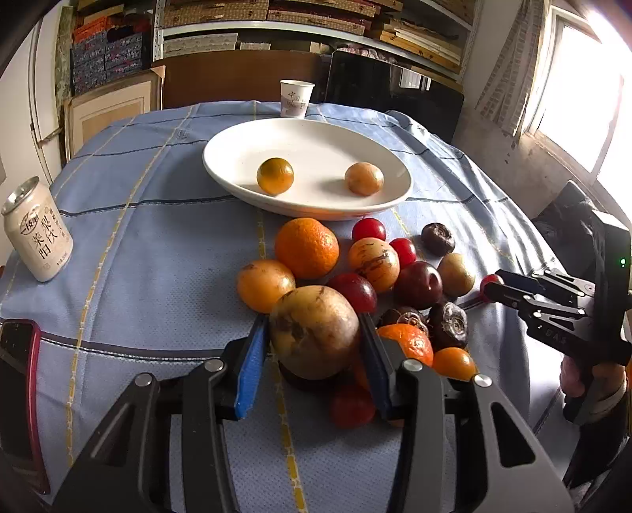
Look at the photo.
How far is the small orange fruit at pixel (275, 175) from the paper cup at pixel (296, 98)? A rough figure will do.

approx 319 mm

closest to cam between the small orange fruit at pixel (275, 175) and the surface at (351, 279)?

The surface at (351, 279), I think.

Tell me: the white oval plate at pixel (237, 158) or the paper cup at pixel (296, 98), which is nearer the camera?

The nearer one is the white oval plate.

